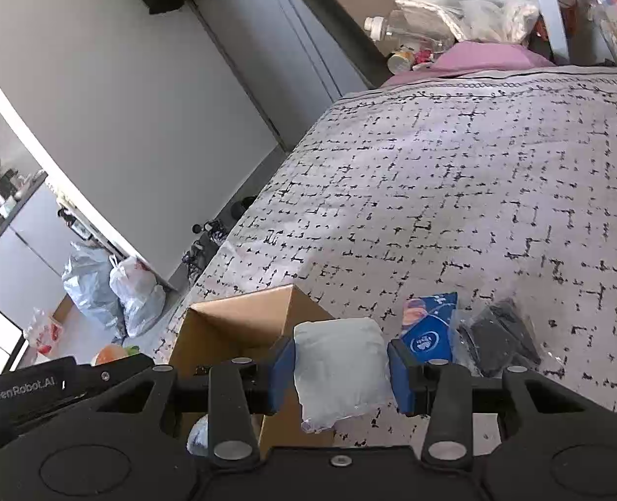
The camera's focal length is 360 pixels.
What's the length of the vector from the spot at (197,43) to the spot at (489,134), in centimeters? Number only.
143.8
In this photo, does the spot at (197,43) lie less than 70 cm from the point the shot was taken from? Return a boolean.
false
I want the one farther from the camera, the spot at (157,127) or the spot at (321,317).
spot at (157,127)
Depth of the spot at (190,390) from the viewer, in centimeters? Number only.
8.4
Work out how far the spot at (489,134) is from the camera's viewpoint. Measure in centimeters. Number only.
45.0
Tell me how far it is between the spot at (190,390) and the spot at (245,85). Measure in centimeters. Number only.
176.4
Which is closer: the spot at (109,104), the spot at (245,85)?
spot at (109,104)
